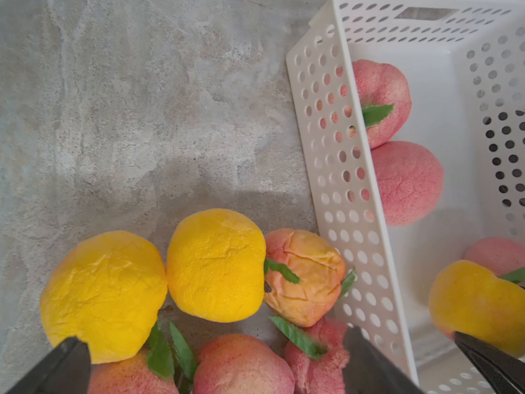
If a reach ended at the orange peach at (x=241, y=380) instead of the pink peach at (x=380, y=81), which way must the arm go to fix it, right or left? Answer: right
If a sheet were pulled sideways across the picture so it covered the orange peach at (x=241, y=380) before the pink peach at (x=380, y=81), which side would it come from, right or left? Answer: left
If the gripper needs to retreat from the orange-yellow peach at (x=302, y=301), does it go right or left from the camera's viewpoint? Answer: left
